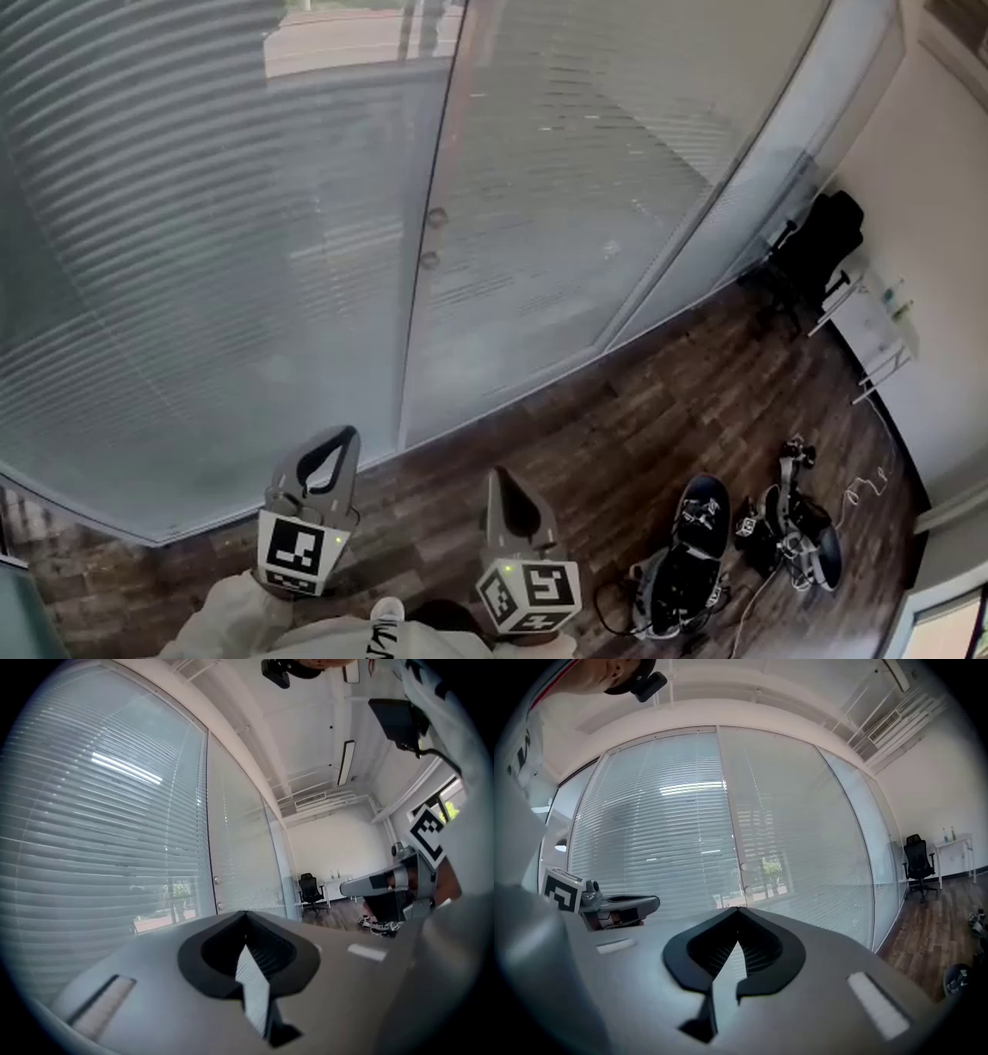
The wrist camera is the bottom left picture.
Q1. Find the distance between the spot at pixel column 269, row 942 and the camera. In cm, please.
A1. 6.8 cm

Q2. Has the spot at pixel column 268, row 949 got more than 20 cm of space between it and the camera?
A2. No

Q3. Can you tell how far the spot at pixel column 269, row 951 is from the camera? In cm, please.
A3. 6.7 cm

Q4. Give me the depth of the spot at pixel column 264, row 926. In cm, please.
A4. 7.5 cm

Q5. Give an estimate of the distance between the spot at pixel column 233, row 923 and the spot at pixel column 273, row 956. In cm, please.
A5. 3.6 cm

Q6. What's the camera's distance to the spot at pixel column 233, row 923? In cm, please.
A6. 8.2 cm

